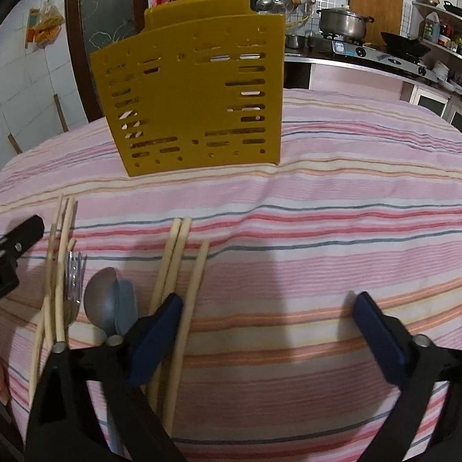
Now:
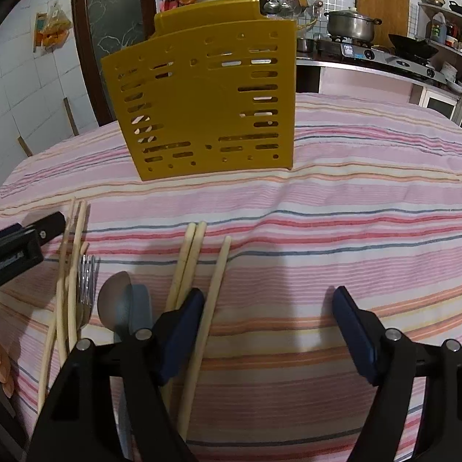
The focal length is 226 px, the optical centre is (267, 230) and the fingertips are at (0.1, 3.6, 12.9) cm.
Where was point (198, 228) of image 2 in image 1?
[183, 223]
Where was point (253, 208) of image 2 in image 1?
[239, 203]
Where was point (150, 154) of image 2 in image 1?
[137, 149]
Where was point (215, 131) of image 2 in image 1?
[201, 126]
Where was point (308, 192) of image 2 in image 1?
[294, 187]
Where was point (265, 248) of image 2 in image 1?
[251, 243]
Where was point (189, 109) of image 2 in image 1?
[173, 104]
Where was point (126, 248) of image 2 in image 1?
[113, 244]
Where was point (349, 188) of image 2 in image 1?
[336, 183]
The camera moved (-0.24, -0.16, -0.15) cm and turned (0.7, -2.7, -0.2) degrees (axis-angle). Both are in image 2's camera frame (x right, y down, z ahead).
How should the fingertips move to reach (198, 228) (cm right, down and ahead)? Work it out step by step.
In image 1: (183, 223)
Lens distortion: small
Corrected for the turn = (183, 223) rotated by (-0.7, 2.7, 0.2) degrees = (195, 226)
Parallax in x = 195 - 198 = -3 px, too small to triangulate
Depth ~ 14.7 cm
Right of the camera = (x - centre x) * depth / focal length = (198 - 267) * 14.7 / 226 = -4.5 cm
Down from the camera = (y - centre y) * depth / focal length = (228 - 230) * 14.7 / 226 = -0.1 cm
Offset = (right, down, depth) - fingertips = (-4.5, -0.1, 14.7) - (0.1, 3.6, 12.9) = (-4.6, -3.7, 1.8) cm
Would closing now pinch that exact spot? no
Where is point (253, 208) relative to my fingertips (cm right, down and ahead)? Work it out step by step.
In image 1: (239, 203)
Lens distortion: small
Corrected for the turn = (239, 203) rotated by (-0.7, 2.7, 0.2) degrees = (250, 206)
Parallax in x = 250 - 253 = -3 px, too small to triangulate
Depth ~ 15.8 cm
Right of the camera = (x - centre x) * depth / focal length = (253 - 267) * 15.8 / 226 = -1.0 cm
Down from the camera = (y - centre y) * depth / focal length = (208 - 230) * 15.8 / 226 = -1.5 cm
Offset = (right, down, depth) - fingertips = (-1.0, -1.5, 15.8) - (0.1, 3.6, 12.9) = (-1.1, -5.1, 2.9) cm
Would closing now pinch that exact spot? no
